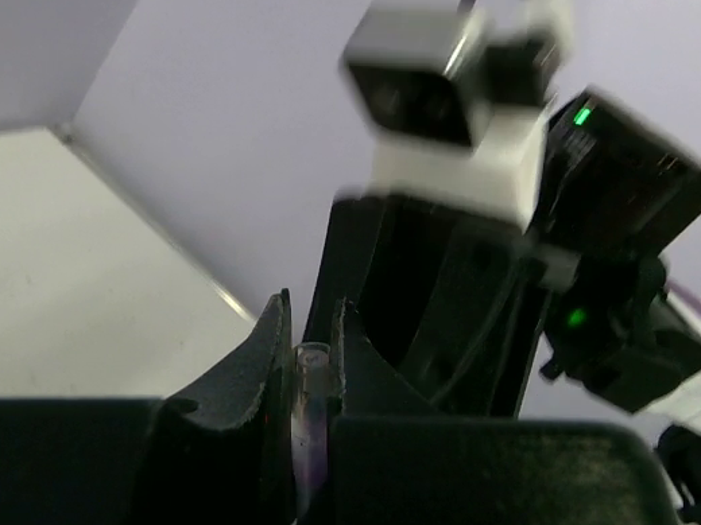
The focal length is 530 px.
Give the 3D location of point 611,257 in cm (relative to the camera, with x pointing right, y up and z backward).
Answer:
(11.5, 0.2, -23.2)

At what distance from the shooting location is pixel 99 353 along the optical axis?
1.832 feet

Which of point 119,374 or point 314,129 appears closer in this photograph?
point 119,374

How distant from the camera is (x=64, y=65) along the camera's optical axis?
681 mm

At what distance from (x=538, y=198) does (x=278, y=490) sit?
18.8cm

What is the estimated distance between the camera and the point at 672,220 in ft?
0.734

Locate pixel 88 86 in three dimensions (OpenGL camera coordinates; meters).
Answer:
(-0.387, 0.259, -0.759)

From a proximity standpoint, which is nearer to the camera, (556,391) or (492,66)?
(492,66)

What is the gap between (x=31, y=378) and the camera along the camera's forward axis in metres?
0.491

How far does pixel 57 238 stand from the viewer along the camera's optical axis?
24.39 inches

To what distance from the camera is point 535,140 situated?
181 millimetres

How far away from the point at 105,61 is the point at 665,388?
78.6cm

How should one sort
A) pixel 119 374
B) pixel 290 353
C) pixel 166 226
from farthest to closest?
pixel 166 226, pixel 119 374, pixel 290 353

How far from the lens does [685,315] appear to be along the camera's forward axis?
0.917 feet

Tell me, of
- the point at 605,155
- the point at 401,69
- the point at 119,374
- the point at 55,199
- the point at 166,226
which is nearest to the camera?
the point at 401,69

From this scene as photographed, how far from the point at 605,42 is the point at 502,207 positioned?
508 mm

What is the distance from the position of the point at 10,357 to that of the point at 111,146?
0.404m

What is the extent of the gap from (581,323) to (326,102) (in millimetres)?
506

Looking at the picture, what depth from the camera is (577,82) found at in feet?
1.949

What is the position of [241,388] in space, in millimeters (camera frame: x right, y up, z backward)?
(-17, -20, -84)

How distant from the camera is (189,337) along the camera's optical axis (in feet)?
2.176

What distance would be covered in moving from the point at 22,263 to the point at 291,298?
0.359 m

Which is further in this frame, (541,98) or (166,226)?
(166,226)
